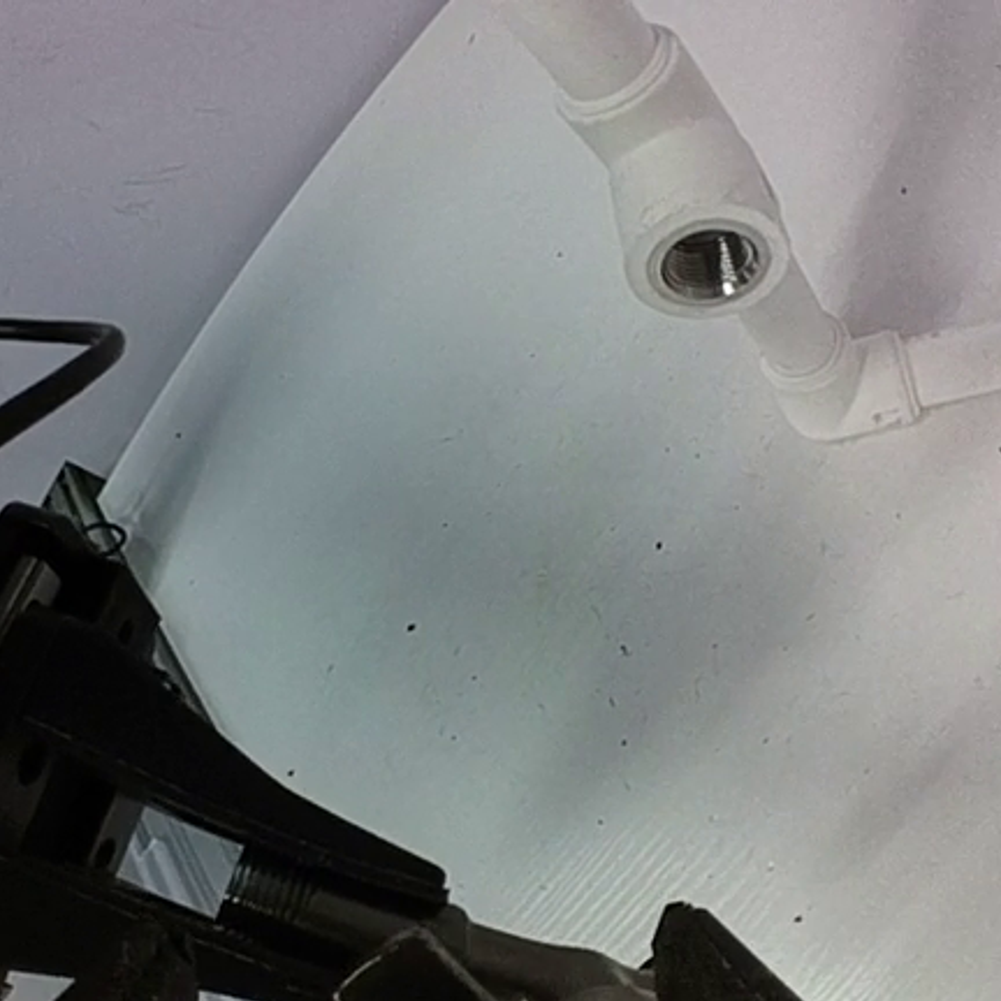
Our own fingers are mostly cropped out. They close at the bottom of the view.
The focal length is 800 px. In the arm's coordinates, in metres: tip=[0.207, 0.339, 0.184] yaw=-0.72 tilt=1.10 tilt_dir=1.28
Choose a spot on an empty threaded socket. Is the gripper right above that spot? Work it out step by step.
Empty threaded socket: pixel (710, 256)
Spot straight below the gripper: (791, 918)
Error right in the image ≈ 0.046 m, after correcting for the viewing angle (in raw pixels, the point is left of the landing spot)
Error up in the image ≈ 0.135 m
Image right, in the arm's axes = (cos(yaw), sin(yaw)) = (cos(-0.72), sin(-0.72)) = (0.752, -0.659)
Image up, in the arm's axes = (-sin(yaw), cos(yaw)) = (0.659, 0.752)
Move = error right * image right + error up * image up = 0.046 * (0.752, -0.659) + 0.135 * (0.659, 0.752) = (0.124, 0.071) m
Goal = tip + move = (0.207, 0.339) + (0.124, 0.071) = (0.331, 0.410) m
Length of the move = sqrt(0.124^2 + 0.071^2) = 0.143 m
Lined up (within 0.02 m)? 0.143 >= 0.02, so no
